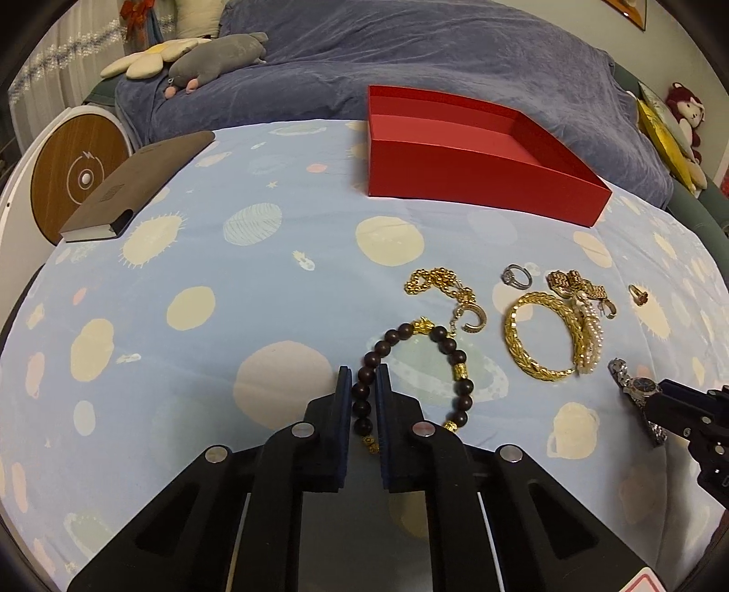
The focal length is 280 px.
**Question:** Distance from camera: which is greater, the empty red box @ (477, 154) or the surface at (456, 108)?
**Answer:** surface at (456, 108)

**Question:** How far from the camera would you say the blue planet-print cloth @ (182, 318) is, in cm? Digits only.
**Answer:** 14.2

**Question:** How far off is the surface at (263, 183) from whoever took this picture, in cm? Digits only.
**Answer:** 22.6

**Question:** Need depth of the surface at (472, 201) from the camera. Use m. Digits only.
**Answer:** 0.213

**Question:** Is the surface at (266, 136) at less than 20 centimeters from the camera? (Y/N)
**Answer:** N

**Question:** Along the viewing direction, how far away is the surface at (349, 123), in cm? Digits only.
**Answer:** 32.5

